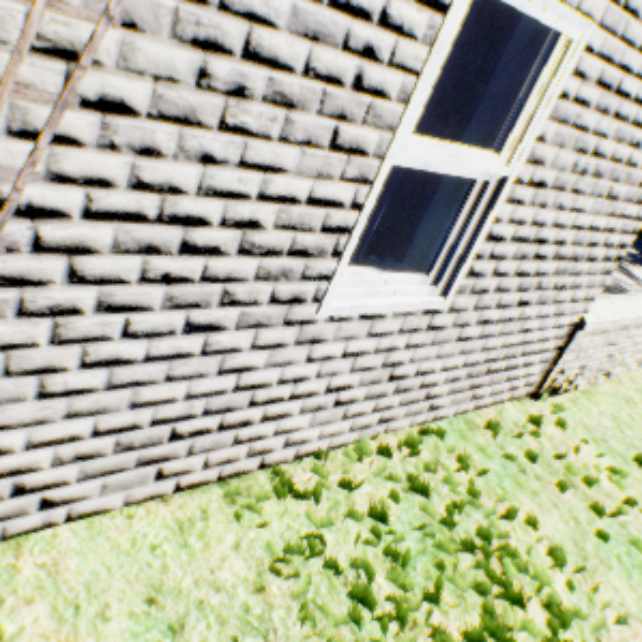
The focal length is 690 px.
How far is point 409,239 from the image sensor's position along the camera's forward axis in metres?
3.81

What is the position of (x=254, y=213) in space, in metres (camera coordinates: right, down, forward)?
(-0.24, -0.40, 2.53)

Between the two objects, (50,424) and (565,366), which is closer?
(50,424)

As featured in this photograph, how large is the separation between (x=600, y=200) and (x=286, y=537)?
286cm

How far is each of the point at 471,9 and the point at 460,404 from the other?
268 centimetres

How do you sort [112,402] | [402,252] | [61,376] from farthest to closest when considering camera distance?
[402,252] > [112,402] > [61,376]

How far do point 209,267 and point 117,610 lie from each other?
1339 millimetres

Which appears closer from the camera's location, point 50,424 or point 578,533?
point 50,424

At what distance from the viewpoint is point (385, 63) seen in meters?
2.50

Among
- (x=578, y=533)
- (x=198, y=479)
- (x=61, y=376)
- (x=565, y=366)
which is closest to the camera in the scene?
(x=61, y=376)

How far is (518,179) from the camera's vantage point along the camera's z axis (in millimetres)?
3565

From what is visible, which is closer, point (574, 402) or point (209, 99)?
point (209, 99)

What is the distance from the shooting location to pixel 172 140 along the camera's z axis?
83.9 inches

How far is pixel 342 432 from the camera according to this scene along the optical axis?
3956 mm

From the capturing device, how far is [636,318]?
6.08 m

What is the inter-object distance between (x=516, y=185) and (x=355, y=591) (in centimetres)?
217

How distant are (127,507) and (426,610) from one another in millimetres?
1432

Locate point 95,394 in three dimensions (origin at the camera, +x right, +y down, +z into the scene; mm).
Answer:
(-828, 267, 2556)

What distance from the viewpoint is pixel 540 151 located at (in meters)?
3.54

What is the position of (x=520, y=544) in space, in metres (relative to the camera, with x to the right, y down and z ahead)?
(1.10, 1.23, 3.79)

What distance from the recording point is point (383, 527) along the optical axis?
11.6ft

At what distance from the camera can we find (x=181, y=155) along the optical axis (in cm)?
218

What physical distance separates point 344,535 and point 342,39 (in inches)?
90.3
